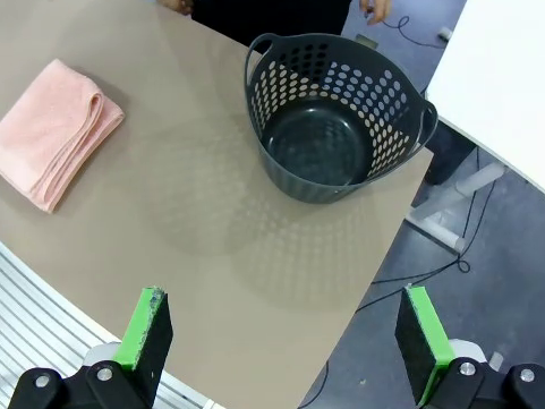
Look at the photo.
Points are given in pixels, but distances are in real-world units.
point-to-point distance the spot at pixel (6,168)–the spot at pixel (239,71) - 0.492 m
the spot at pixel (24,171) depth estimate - 0.649 m
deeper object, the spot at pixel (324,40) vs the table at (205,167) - the table at (205,167)
